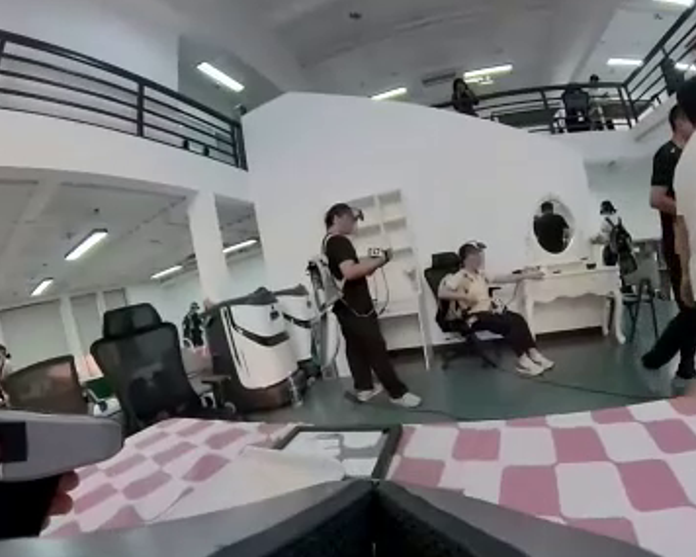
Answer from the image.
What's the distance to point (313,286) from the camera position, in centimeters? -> About 238.6 cm.
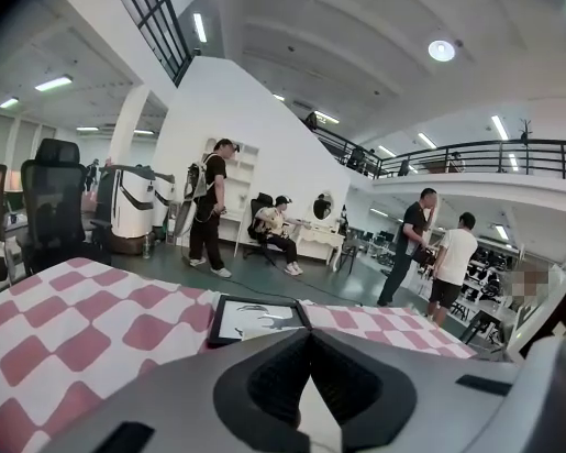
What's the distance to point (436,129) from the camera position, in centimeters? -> About 343.7 cm.
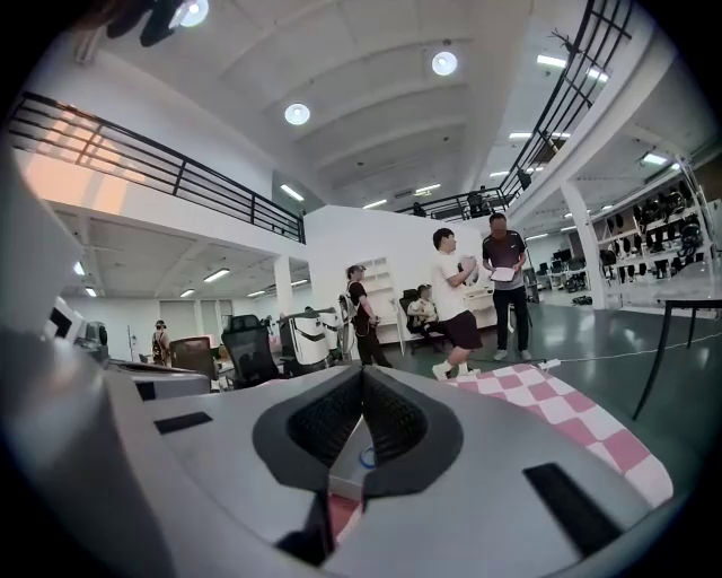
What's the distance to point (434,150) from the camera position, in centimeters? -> About 458.3 cm.
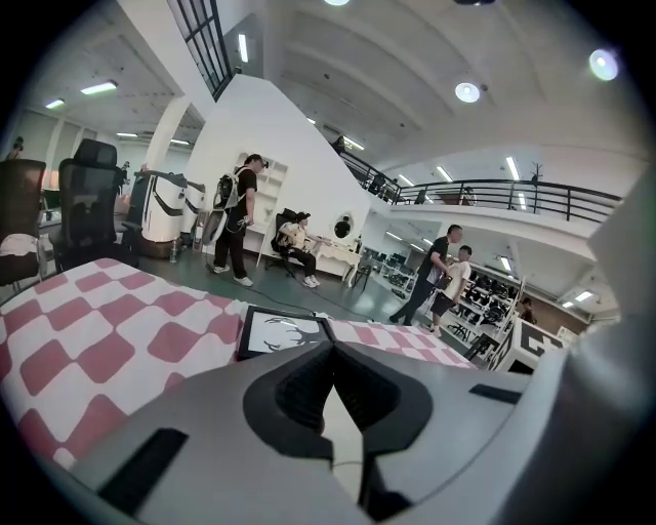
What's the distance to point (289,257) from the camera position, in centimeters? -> About 288.3 cm.
